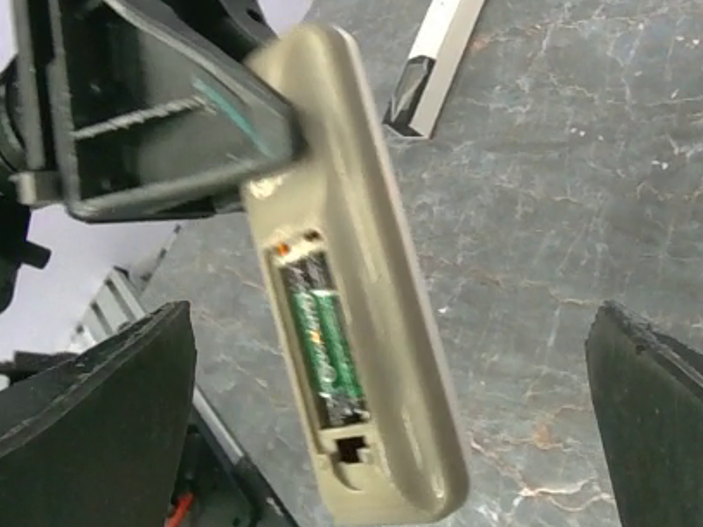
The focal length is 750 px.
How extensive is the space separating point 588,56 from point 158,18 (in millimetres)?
310

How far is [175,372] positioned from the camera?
0.136 m

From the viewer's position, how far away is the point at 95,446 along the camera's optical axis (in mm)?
102

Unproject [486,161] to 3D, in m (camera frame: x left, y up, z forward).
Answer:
(-0.087, 0.065, 0.470)

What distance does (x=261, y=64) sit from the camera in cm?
19.9

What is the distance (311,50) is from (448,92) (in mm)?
352

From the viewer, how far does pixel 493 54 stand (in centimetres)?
50.5

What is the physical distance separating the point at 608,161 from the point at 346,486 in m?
0.277

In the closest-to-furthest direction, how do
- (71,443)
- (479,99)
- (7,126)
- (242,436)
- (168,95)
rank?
1. (71,443)
2. (168,95)
3. (7,126)
4. (479,99)
5. (242,436)

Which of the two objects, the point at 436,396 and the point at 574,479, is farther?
the point at 574,479

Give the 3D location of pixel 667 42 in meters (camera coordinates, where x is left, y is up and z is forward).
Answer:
(-0.177, 0.124, 0.400)

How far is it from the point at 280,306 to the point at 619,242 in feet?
0.772

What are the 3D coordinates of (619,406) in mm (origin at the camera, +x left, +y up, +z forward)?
(-46, -24, 125)

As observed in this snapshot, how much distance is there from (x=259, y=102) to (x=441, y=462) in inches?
3.88

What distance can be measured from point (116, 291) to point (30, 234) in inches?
3.97

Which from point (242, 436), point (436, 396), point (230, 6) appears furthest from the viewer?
point (242, 436)

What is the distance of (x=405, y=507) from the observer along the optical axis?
182mm

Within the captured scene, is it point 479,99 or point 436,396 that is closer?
point 436,396

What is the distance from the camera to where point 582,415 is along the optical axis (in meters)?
0.357

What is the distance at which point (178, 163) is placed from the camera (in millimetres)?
212

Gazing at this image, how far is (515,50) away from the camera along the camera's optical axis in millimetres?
488

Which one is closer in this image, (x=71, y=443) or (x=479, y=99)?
(x=71, y=443)

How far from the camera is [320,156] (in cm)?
18.8
